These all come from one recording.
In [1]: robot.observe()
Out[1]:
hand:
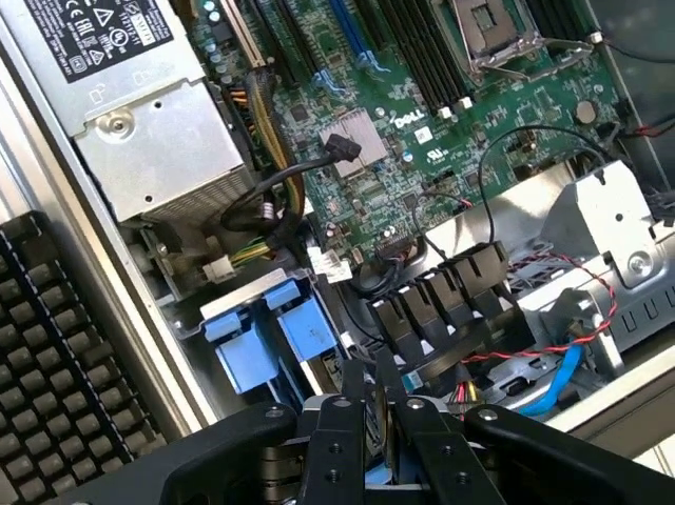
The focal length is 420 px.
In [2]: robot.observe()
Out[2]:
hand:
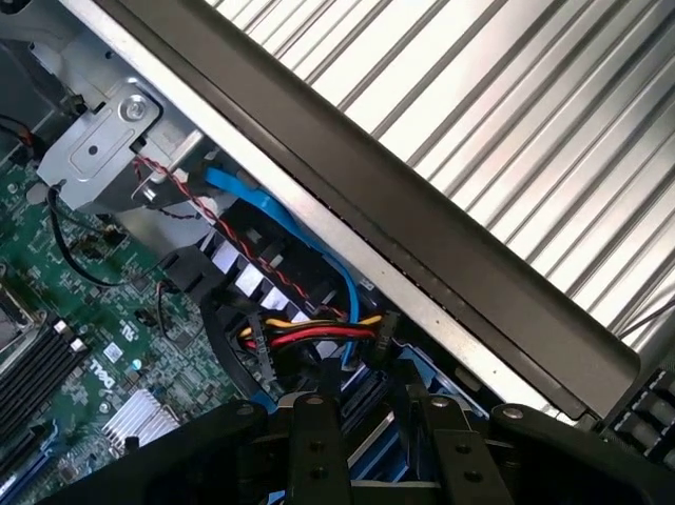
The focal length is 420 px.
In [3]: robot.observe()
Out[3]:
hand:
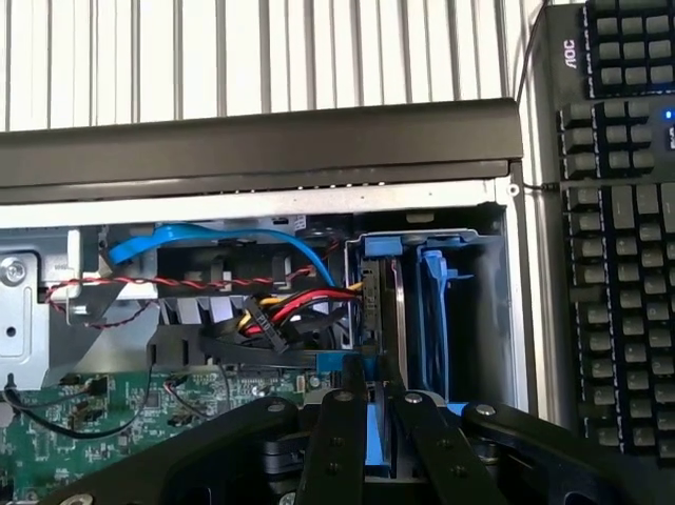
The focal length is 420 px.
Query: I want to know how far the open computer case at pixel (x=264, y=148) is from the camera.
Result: 7.0 inches.
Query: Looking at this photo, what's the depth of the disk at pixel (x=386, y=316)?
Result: 7.4 inches.
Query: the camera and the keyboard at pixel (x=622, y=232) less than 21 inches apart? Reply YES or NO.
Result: YES.
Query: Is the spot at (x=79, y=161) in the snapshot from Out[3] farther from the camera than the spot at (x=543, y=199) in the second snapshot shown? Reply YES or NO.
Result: NO.
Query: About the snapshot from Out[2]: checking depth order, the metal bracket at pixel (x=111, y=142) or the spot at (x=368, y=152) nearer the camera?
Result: The spot at (x=368, y=152).
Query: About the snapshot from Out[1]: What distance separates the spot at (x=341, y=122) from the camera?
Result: 13.3 inches.
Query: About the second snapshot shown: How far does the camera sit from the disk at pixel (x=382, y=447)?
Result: 8.2 inches.
